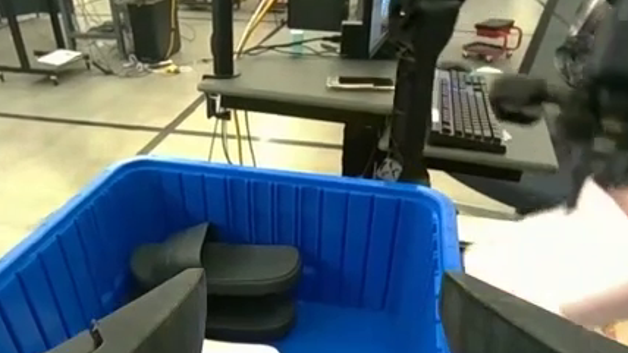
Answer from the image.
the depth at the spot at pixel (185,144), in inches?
I'd estimate 116.0 inches.
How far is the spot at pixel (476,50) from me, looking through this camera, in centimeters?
Close to 391.5 centimeters.
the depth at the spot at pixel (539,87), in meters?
About 0.398 meters from the camera.
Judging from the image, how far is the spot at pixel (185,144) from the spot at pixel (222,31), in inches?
It comes to 78.2 inches.
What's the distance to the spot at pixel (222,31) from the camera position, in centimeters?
Close to 105.6 centimeters.
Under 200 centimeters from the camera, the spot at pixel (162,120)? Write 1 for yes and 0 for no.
0
